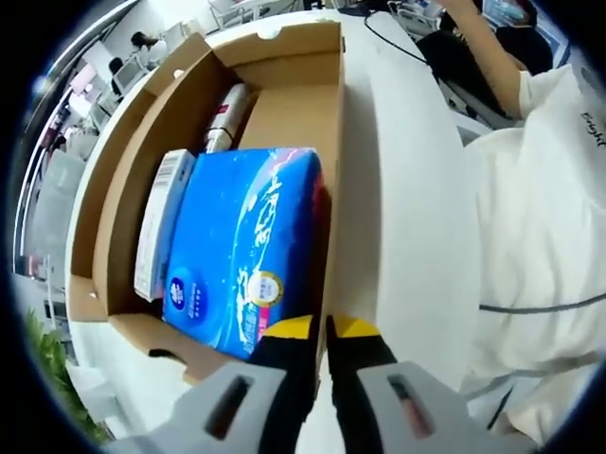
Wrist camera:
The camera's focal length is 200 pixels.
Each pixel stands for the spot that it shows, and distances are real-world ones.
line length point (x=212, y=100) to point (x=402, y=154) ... 0.214 m
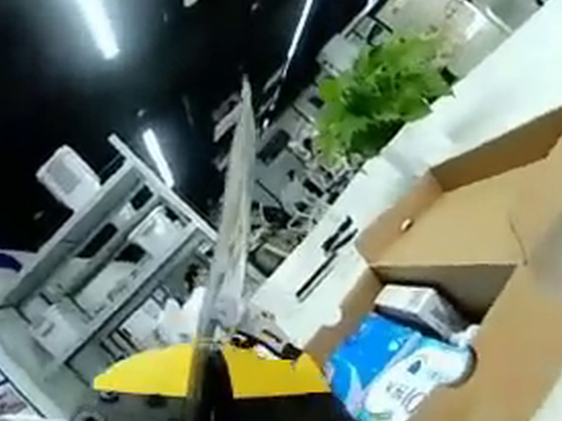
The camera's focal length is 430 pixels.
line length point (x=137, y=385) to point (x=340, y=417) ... 0.044 m
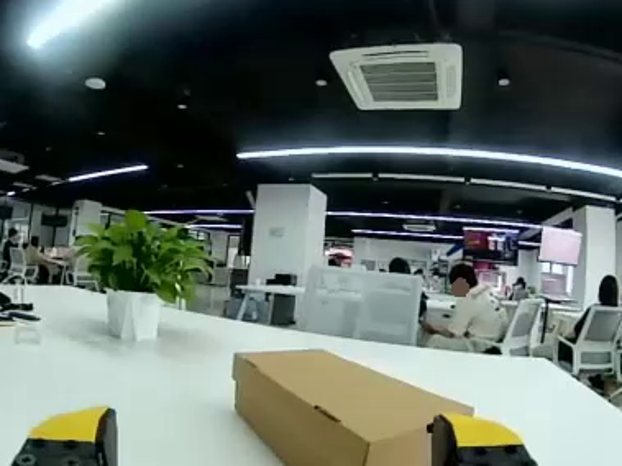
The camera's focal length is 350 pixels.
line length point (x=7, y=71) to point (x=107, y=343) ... 3.333 m
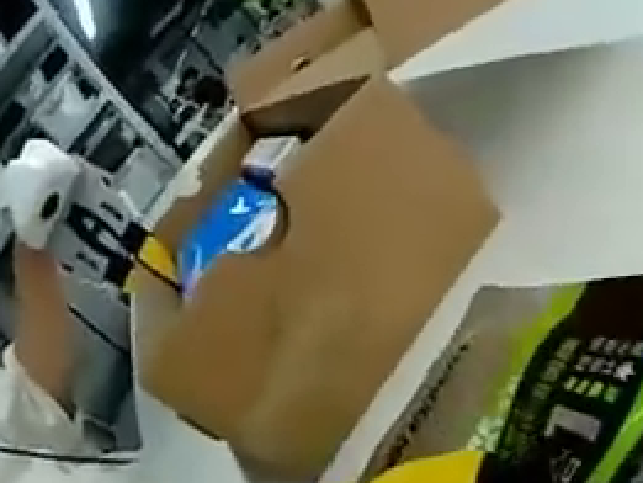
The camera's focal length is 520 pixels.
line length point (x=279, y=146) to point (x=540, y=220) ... 0.244 m
